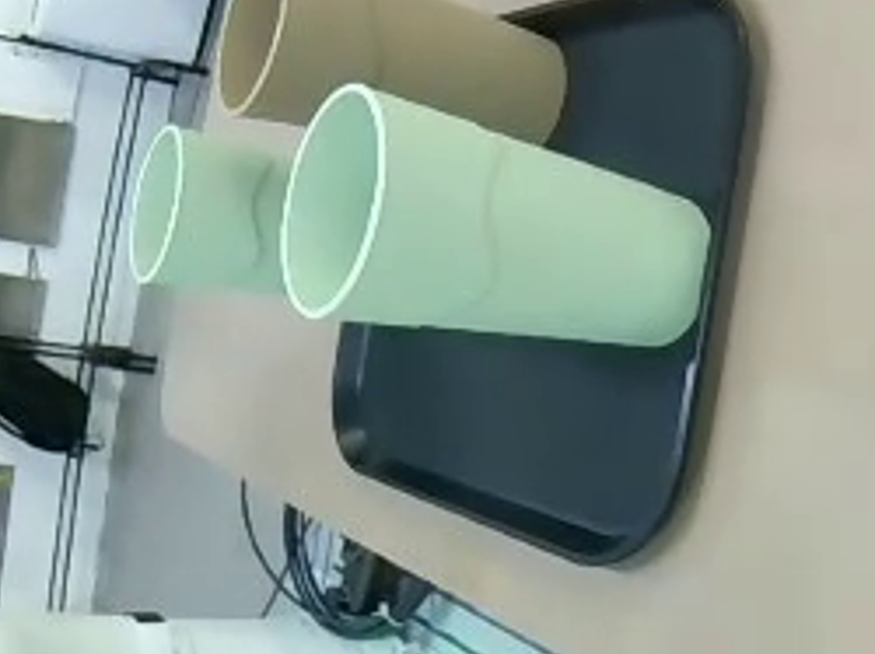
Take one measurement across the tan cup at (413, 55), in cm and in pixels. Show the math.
True size ≈ 16.9 cm
Edge pixels: (227, 22), (564, 82)
Apparent size = √((564 − 227)² + (82 − 22)²) = 342 px
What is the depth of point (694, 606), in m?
0.504
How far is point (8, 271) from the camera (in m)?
3.994
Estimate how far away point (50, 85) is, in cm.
393.5
